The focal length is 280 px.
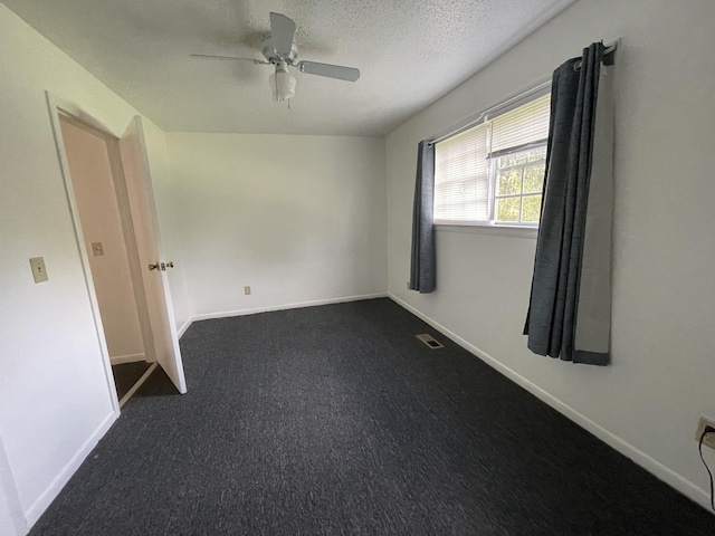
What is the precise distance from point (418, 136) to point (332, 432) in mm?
2879

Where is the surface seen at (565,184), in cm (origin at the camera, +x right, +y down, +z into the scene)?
(110, -44, 146)

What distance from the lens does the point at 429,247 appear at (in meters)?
2.82

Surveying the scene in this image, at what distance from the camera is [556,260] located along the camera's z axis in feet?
4.93

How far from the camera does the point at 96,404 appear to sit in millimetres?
1647

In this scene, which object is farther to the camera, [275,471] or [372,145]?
[372,145]

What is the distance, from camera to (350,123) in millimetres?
3164

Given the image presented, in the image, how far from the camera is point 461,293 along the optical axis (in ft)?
8.37

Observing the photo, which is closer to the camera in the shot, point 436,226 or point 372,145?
point 436,226

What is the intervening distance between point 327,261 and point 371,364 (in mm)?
1874

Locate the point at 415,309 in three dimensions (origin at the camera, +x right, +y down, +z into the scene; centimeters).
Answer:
(72, 53, 347)

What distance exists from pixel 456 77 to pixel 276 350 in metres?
2.81

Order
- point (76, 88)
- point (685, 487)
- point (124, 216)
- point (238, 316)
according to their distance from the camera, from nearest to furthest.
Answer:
point (685, 487)
point (76, 88)
point (124, 216)
point (238, 316)

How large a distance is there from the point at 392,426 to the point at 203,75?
269cm

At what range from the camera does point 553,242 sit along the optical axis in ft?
4.99

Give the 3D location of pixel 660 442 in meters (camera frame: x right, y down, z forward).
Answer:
(1.40, 0.80, 1.27)

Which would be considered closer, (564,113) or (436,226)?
(564,113)

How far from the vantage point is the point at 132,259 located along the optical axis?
2.31m

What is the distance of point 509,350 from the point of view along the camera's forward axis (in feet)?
6.82

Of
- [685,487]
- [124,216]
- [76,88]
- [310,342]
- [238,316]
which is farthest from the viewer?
[238,316]

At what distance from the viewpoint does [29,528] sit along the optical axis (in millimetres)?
1156

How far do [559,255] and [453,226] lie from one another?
1.15 m

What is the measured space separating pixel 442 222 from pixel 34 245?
2.78 metres
